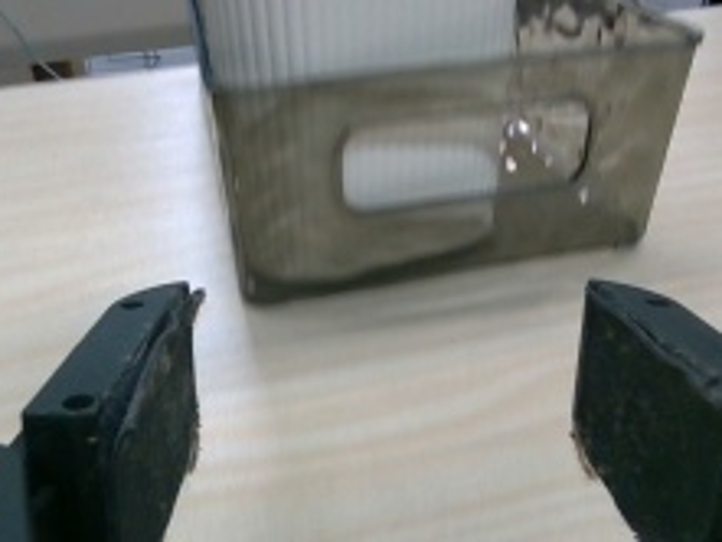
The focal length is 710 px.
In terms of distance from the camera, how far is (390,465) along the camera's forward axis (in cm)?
18.2

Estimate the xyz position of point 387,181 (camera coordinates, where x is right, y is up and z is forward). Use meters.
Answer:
(0.008, 0.028, 0.222)

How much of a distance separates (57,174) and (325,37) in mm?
185

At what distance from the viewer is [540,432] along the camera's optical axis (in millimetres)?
192

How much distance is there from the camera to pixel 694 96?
39.5cm

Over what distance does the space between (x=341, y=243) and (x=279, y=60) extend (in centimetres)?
6.1

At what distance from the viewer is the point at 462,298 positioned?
0.792ft

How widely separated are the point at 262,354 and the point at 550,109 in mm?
119

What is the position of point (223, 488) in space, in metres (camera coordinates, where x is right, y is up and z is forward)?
(-0.035, -0.055, 0.176)

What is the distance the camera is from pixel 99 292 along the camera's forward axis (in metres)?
0.246

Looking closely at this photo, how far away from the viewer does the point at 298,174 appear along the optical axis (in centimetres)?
21.7

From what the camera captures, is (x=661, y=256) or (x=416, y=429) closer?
(x=416, y=429)

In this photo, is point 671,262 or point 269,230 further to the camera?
point 671,262

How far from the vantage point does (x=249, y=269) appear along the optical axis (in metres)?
0.237

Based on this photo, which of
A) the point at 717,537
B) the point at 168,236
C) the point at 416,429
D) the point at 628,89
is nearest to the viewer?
the point at 717,537

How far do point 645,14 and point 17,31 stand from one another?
1.440m

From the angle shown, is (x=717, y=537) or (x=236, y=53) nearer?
(x=717, y=537)

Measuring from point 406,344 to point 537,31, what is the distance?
0.585 feet

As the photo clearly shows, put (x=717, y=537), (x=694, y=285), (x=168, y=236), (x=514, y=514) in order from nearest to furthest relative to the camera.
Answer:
(x=717, y=537) < (x=514, y=514) < (x=694, y=285) < (x=168, y=236)

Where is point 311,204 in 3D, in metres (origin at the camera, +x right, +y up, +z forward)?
(-0.015, 0.021, 0.220)

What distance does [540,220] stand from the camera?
247 millimetres

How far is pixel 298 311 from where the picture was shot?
235 millimetres

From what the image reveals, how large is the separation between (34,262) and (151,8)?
52.43 inches
